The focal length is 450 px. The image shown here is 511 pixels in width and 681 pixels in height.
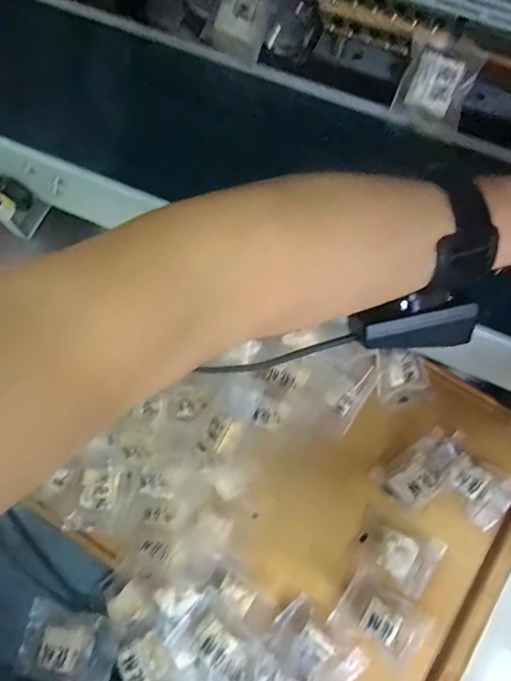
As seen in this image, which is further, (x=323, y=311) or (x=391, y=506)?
(x=391, y=506)

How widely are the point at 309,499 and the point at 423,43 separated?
379 mm

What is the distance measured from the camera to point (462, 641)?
0.379 meters

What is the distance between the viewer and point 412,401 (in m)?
0.426

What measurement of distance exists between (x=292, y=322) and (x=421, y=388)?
27.0 centimetres

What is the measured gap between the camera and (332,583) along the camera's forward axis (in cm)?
39.0

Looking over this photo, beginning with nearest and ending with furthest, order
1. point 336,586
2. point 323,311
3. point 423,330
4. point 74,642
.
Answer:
point 323,311 → point 423,330 → point 74,642 → point 336,586

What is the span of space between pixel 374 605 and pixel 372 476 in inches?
4.13

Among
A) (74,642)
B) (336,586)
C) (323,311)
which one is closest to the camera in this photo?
(323,311)

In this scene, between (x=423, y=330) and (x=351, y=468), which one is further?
(x=351, y=468)

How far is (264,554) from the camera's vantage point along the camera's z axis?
0.402m

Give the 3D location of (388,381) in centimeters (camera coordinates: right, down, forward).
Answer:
(12.4, 3.8, 41.8)

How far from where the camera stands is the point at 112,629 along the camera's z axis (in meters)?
0.356

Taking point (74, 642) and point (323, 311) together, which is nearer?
point (323, 311)

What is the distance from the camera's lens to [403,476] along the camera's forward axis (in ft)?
1.304

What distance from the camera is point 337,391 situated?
1.337ft

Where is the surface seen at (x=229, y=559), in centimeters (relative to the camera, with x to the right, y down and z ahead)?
(-2.3, 19.3, 39.3)

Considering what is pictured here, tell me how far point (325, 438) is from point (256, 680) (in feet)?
0.658

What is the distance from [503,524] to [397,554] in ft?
0.346

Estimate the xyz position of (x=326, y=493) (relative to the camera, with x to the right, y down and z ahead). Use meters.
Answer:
(0.066, 0.142, 0.415)

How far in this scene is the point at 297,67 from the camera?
1.215 feet

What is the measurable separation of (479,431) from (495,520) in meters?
0.078

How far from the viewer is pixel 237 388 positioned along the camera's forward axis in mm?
353
